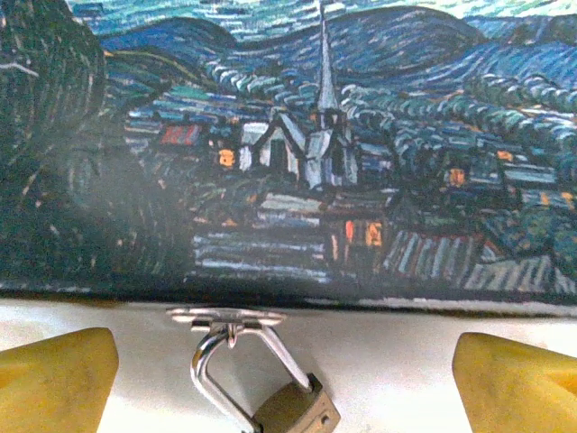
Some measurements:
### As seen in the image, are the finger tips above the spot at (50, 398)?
Yes.

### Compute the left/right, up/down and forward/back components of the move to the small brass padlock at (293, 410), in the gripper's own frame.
Right: 0.003 m, then down: 0.040 m, then forward: 0.011 m.

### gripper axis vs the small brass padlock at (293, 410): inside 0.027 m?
No.

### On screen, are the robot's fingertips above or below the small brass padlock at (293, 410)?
Above.

